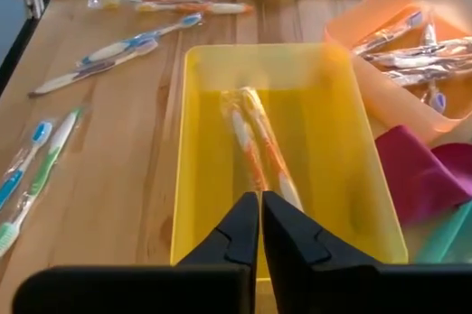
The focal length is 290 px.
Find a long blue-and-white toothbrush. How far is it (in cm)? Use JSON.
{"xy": [119, 47], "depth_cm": 41.9}
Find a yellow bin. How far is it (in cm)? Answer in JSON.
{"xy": [298, 74], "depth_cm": 37.0}
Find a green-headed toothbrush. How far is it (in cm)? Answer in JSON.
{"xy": [5, 236], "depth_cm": 28.6}
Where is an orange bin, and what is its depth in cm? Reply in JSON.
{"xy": [395, 106], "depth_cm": 32.5}
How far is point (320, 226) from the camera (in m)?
0.075
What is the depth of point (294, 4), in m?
0.474
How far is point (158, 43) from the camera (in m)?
0.433
